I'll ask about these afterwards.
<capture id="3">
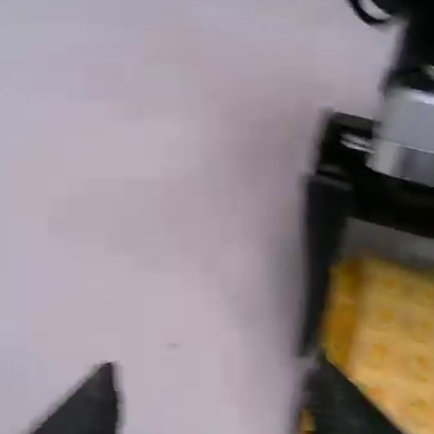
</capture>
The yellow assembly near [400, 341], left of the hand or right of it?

right

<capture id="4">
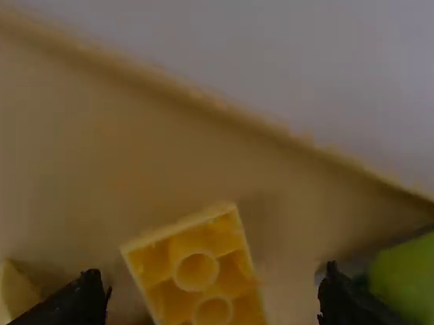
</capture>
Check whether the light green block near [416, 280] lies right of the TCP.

Yes

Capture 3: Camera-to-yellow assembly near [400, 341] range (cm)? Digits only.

19.0

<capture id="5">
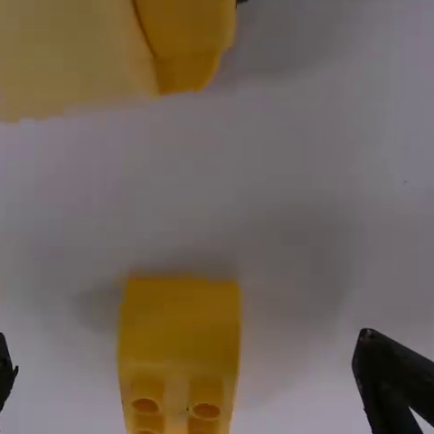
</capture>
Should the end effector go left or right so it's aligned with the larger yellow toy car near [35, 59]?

left

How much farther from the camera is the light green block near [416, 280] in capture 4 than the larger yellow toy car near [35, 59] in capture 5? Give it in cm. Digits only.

5.4

